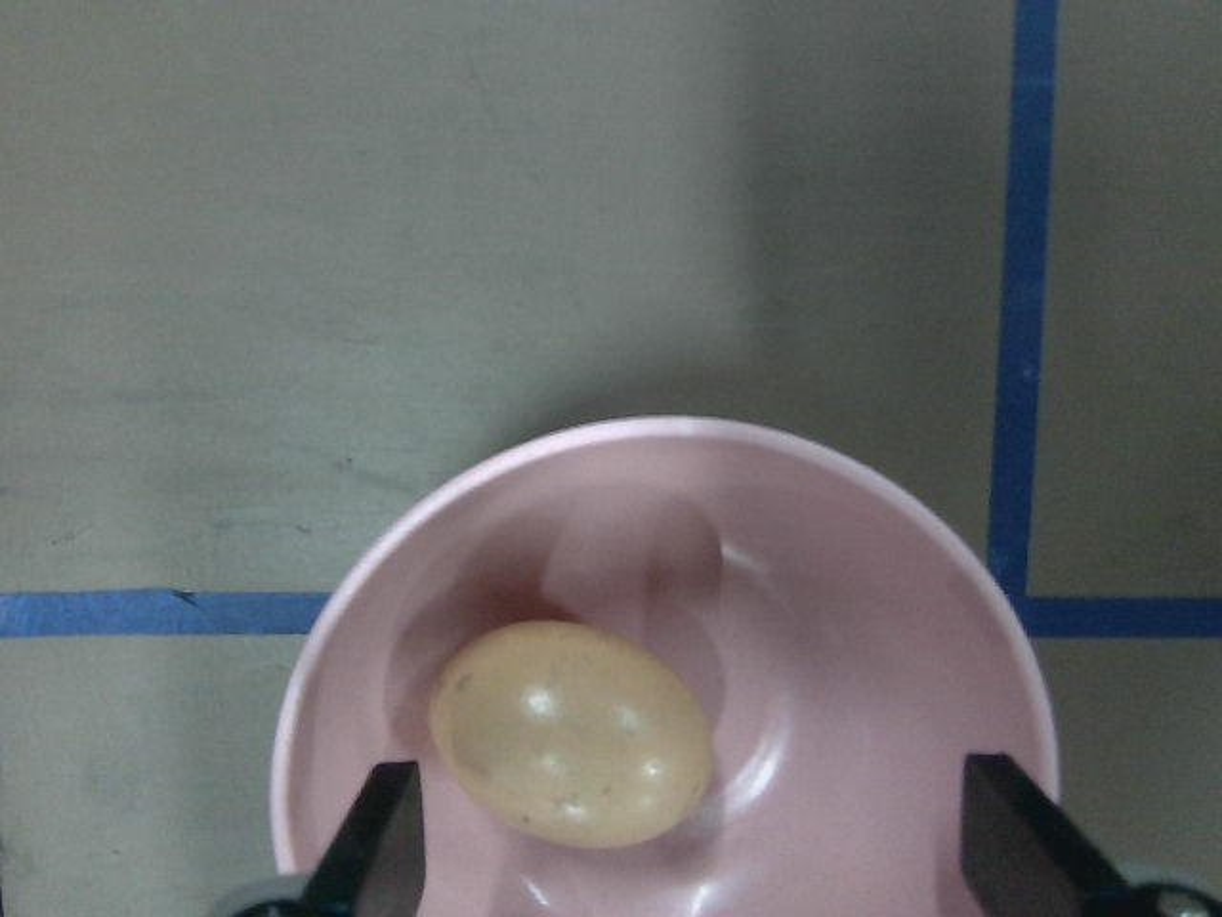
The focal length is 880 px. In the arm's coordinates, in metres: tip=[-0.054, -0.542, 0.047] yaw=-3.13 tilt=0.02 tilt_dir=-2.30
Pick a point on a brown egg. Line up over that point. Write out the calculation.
Brown egg: pixel (573, 736)
Where the gripper would land: (678, 745)
Error right in the picture ≈ -0.020 m
Error up in the picture ≈ 0.002 m
Picture right, in the arm's axes = (cos(yaw), sin(yaw)) = (cos(-3.13), sin(-3.13)) = (-1.000, -0.012)
Picture up, in the arm's axes = (-sin(yaw), cos(yaw)) = (0.012, -1.000)
Move = error right * picture right + error up * picture up = -0.020 * (-1.000, -0.012) + 0.002 * (0.012, -1.000) = (0.020, -0.002) m
Target = tip + move = (-0.054, -0.542) + (0.020, -0.002) = (-0.034, -0.544) m
Distance to move = sqrt(0.020^2 + (-0.002)^2) = 0.02010 m
Lined up already (within 0.02 m)? 0.02010 >= 0.02, so no
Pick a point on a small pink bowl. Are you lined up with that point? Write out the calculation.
Small pink bowl: pixel (898, 574)
Where the gripper would land: (678, 745)
Error right in the picture ≈ 0.040 m
Error up in the picture ≈ 0.036 m
Picture right, in the arm's axes = (cos(yaw), sin(yaw)) = (cos(-3.13), sin(-3.13)) = (-1.000, -0.012)
Picture up, in the arm's axes = (-sin(yaw), cos(yaw)) = (0.012, -1.000)
Move = error right * picture right + error up * picture up = 0.040 * (-1.000, -0.012) + 0.036 * (0.012, -1.000) = (-0.040, -0.036) m
Target = tip + move = (-0.054, -0.542) + (-0.040, -0.036) = (-0.094, -0.578) m
Distance to move = sqrt((-0.040)^2 + (-0.036)^2) = 0.054 m
Lined up (within 0.02 m)? 0.054 >= 0.02, so no
